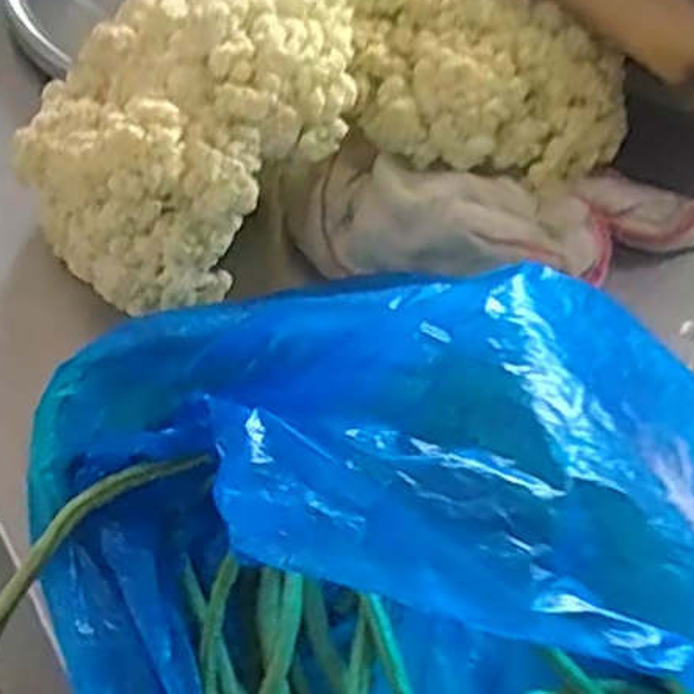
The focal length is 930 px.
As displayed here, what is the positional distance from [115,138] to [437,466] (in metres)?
0.20

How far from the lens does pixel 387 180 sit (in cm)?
38.7

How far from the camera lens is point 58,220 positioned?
38.1 centimetres

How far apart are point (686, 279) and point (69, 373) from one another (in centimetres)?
27.3

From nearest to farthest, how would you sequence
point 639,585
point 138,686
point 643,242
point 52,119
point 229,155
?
point 639,585 → point 138,686 → point 229,155 → point 52,119 → point 643,242

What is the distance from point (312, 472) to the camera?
220mm

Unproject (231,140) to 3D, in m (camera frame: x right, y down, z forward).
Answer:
(-0.043, -0.077, 0.347)

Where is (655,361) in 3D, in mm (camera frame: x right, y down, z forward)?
(93, 4, 286)

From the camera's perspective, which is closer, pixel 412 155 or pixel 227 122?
pixel 227 122

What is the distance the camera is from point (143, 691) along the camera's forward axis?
0.27 m

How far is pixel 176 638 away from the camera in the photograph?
0.906 feet

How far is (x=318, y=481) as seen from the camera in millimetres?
218

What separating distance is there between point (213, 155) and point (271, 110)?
2.8cm

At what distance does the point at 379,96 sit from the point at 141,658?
236 millimetres

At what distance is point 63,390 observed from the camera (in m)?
0.31

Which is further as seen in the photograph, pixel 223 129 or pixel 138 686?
pixel 223 129

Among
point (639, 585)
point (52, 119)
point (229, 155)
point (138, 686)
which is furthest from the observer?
point (52, 119)

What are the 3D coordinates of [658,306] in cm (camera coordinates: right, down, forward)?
(13.5, -1.8, 41.3)

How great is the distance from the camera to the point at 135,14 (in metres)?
0.40

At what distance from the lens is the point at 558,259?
39.1 centimetres

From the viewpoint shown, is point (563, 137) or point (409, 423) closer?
point (409, 423)

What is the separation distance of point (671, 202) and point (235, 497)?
11.77 inches

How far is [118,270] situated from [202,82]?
0.260 ft
